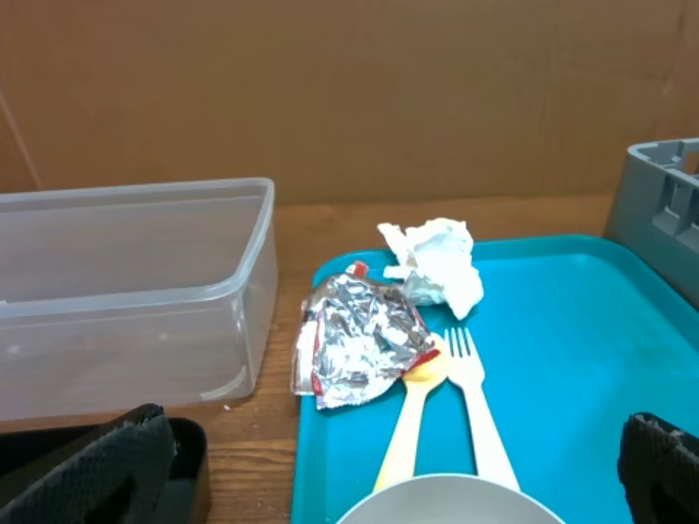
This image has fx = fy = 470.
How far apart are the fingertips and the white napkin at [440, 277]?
280 mm

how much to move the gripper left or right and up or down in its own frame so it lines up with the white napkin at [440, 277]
33 mm right, 101 mm down

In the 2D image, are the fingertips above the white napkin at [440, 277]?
no

